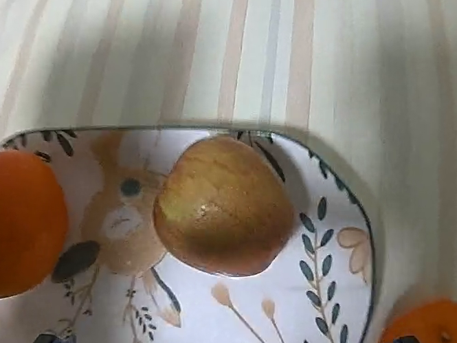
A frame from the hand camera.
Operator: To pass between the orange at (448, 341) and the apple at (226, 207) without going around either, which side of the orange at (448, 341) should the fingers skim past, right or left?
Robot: left
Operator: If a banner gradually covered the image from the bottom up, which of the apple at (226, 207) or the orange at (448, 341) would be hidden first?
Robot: the orange
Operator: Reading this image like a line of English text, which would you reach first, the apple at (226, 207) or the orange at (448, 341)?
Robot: the apple
